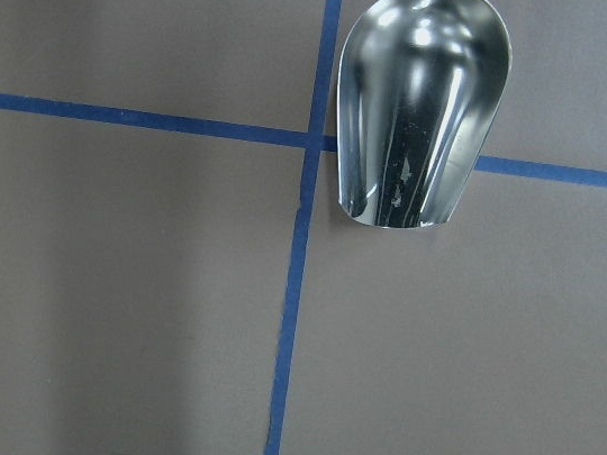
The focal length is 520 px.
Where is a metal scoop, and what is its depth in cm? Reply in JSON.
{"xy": [425, 58], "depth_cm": 30.4}
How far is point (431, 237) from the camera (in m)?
0.342
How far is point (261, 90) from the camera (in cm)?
33.9
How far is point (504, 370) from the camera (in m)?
0.345
